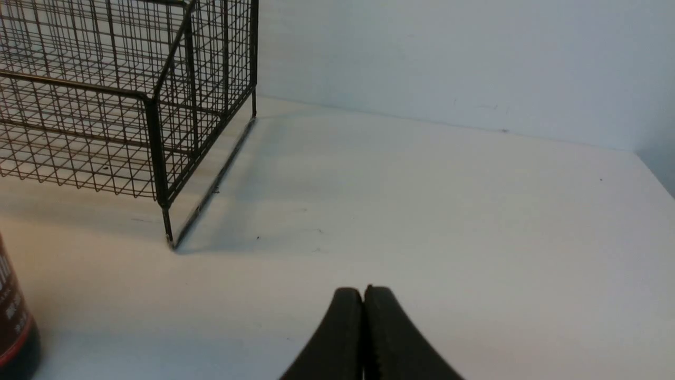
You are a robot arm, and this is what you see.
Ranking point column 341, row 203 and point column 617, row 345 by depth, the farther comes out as point column 341, row 203.
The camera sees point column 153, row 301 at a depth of 30 cm.
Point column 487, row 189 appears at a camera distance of 46 cm.
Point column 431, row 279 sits 34 cm from the camera.
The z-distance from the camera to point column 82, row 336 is 27 cm.
